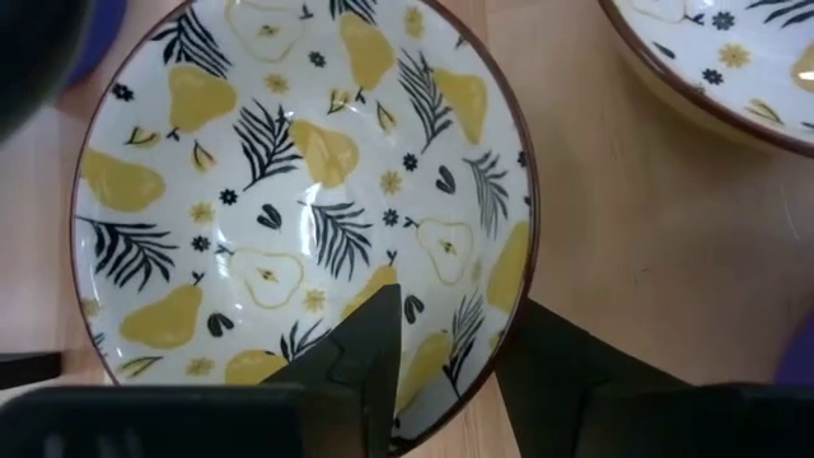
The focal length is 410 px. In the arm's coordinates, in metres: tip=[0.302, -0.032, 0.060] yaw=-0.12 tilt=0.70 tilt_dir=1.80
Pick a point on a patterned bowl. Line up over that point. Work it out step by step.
Patterned bowl: pixel (307, 171)
Spot straight below the gripper: (449, 305)
Error right in the image ≈ -0.048 m
Error up in the image ≈ 0.048 m
Image right, in the arm's axes = (cos(yaw), sin(yaw)) = (cos(-0.12), sin(-0.12)) = (0.993, -0.120)
Image up, in the arm's axes = (-sin(yaw), cos(yaw)) = (0.120, 0.993)
Move = error right * image right + error up * image up = -0.048 * (0.993, -0.120) + 0.048 * (0.120, 0.993) = (-0.042, 0.053) m
New position = tip + move = (0.302, -0.032) + (-0.042, 0.053) = (0.260, 0.021) m
Distance to move = sqrt((-0.042)^2 + 0.053^2) = 0.068 m
Already lined up (within 0.02 m)? 0.068 >= 0.02, so no
